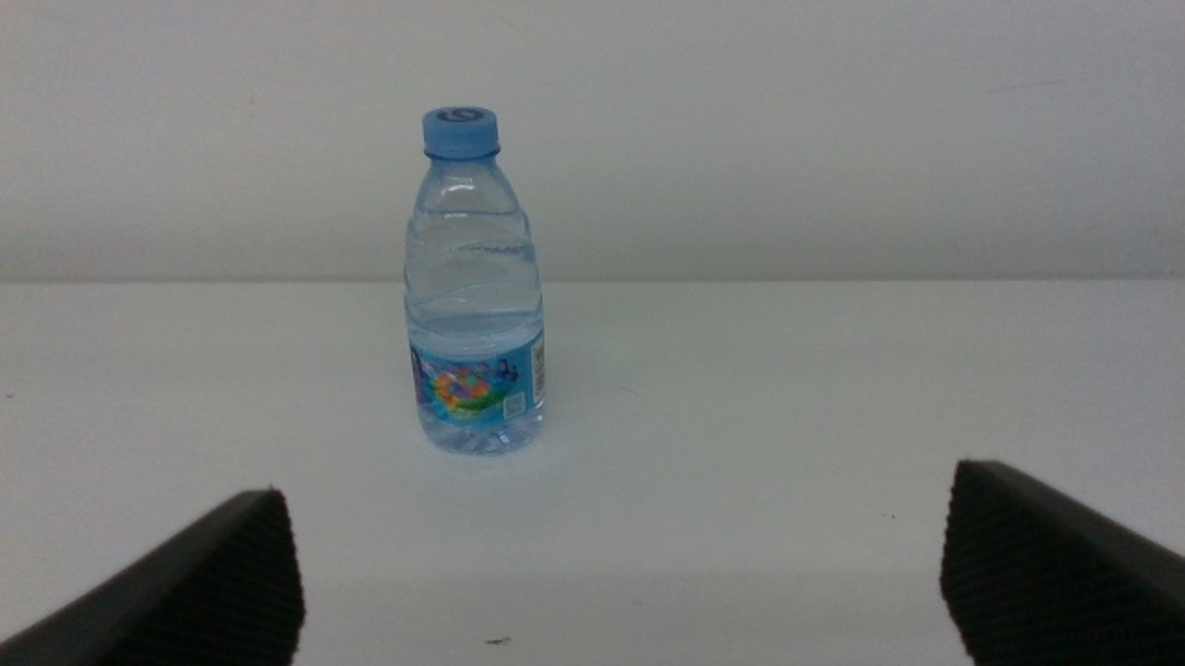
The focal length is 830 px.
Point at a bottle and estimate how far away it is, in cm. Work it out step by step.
Pixel: (471, 271)
Endpoints: (465, 107), (479, 454)
Span in the image = √((479 − 465)² + (454 − 107)²) = 347 px
True span ≈ 16.0 cm
Distance from the camera = focal length × true span / span in the image = 830 × 16.0 / 347 = 38.3 cm
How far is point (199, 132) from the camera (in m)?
0.590
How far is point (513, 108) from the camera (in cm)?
58.3
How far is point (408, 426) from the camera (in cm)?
44.9
